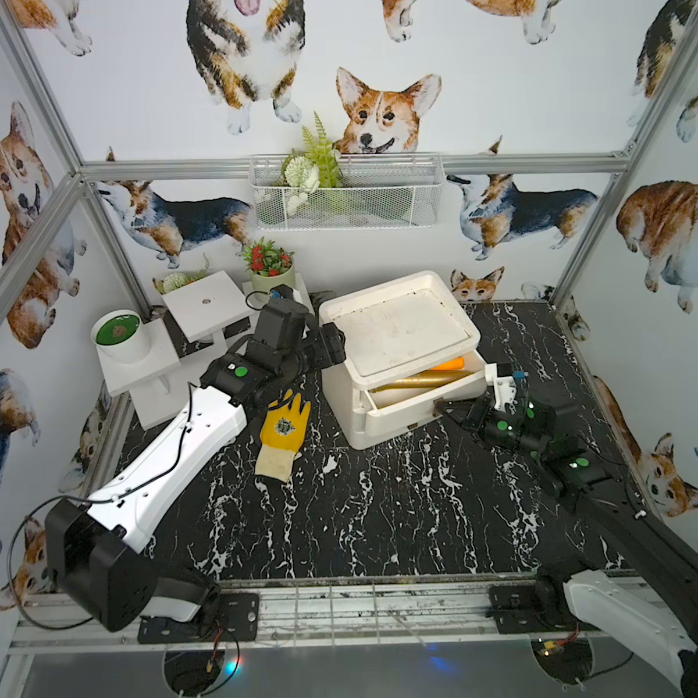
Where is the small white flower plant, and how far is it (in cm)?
(173, 281), 106.9 cm
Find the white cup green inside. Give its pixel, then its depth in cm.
(122, 334), 86.9 cm
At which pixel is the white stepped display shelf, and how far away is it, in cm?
(206, 309), 92.7 cm
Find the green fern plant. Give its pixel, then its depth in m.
(318, 164), 0.825 m
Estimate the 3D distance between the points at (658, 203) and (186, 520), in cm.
116.2
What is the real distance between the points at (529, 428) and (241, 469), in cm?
58.6
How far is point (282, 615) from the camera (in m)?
0.764
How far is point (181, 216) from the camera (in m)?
1.047
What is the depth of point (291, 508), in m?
0.879
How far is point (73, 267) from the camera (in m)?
0.926
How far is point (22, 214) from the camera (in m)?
0.780
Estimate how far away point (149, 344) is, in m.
0.927
